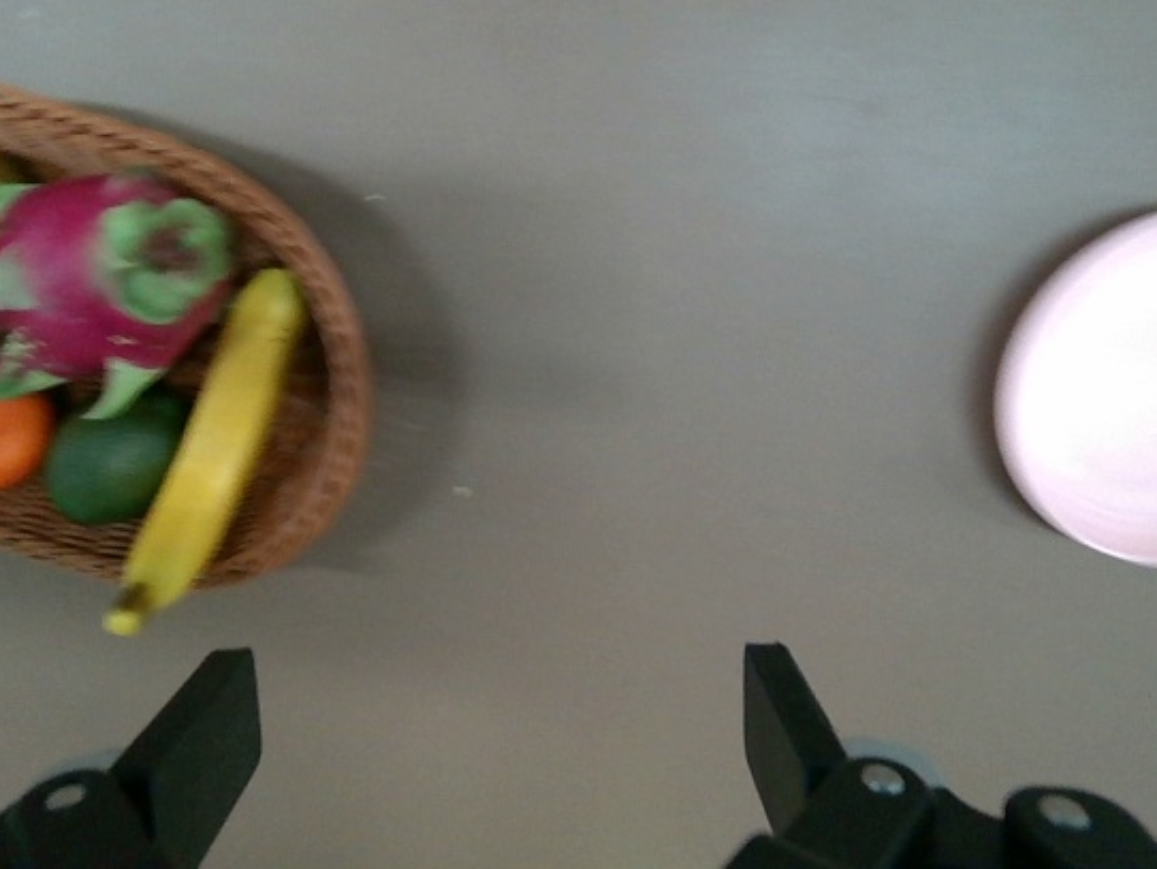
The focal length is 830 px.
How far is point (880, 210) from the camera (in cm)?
43.8
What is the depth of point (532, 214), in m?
0.45
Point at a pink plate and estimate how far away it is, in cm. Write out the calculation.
Position in the image: (1117, 366)
Edge pixels: (1114, 231), (1114, 556)
Size in pixels = 556 - 231 = 325 px
True size ≈ 18.1 cm
Distance from the camera = focal length · true size / size in pixels = 830 · 18.1 / 325 = 46.2 cm
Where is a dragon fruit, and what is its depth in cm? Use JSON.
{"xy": [107, 272], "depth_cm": 35.9}
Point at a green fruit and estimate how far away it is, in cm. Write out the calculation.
Position in the image: (107, 464)
Edge pixels: (60, 426), (162, 474)
Size in pixels = √((162 - 60)² + (474 - 426)²) = 113 px
True size ≈ 5.8 cm
Distance from the camera = focal length · true size / size in pixels = 830 · 5.8 / 113 = 42.6 cm
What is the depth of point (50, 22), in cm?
44.5
